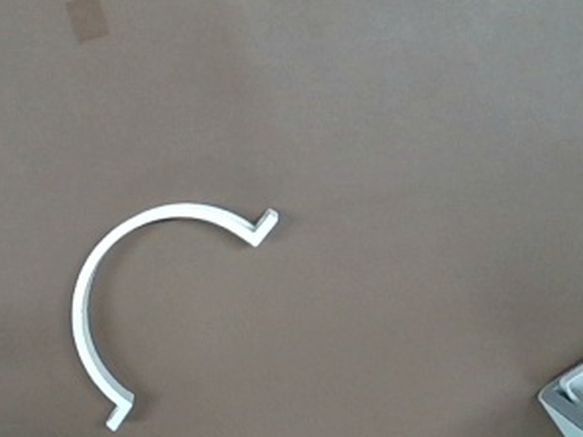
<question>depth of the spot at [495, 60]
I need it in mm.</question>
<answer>It's about 565 mm away.</answer>
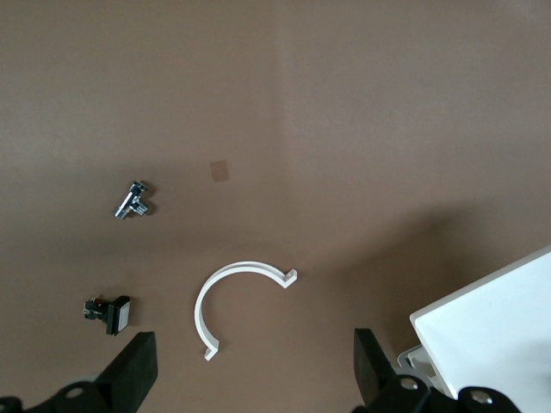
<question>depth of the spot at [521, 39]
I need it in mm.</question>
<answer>It's about 476 mm away.</answer>
